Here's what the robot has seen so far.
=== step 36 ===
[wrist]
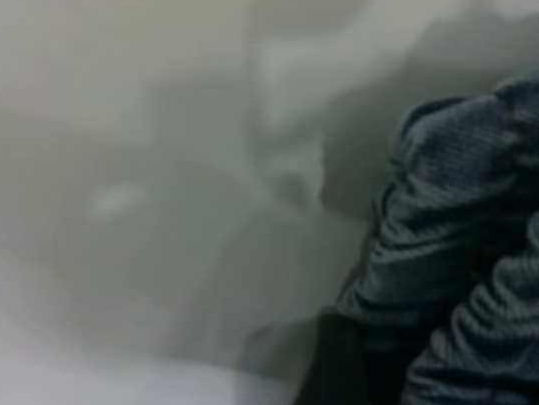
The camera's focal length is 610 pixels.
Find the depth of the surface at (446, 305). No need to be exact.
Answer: 11 centimeters
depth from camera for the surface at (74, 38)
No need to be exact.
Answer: 9 centimeters
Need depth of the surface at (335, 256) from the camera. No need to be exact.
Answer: 12 centimeters
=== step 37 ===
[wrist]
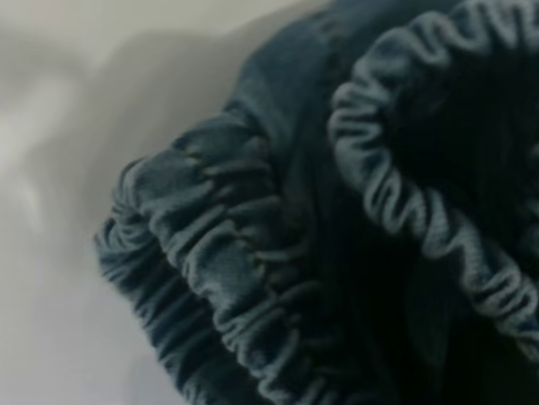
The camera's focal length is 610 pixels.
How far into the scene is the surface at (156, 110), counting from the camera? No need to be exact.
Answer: 18 centimeters
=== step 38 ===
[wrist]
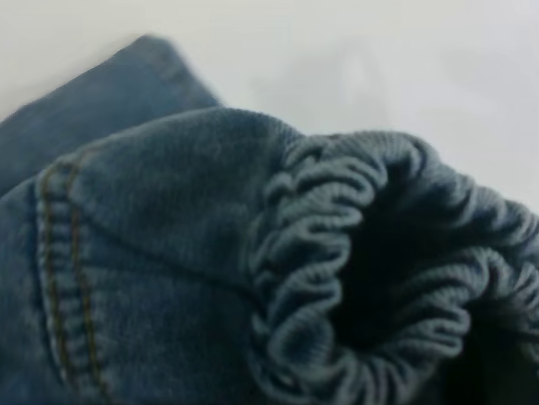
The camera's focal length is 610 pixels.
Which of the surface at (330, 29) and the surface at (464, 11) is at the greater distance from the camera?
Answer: the surface at (464, 11)
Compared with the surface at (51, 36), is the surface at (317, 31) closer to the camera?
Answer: nope
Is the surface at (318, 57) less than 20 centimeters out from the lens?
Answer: nope
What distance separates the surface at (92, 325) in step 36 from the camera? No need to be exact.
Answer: 11 centimeters
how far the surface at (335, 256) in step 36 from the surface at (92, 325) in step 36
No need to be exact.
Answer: 5 centimeters
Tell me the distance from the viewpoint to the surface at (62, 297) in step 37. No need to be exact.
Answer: 17 centimeters
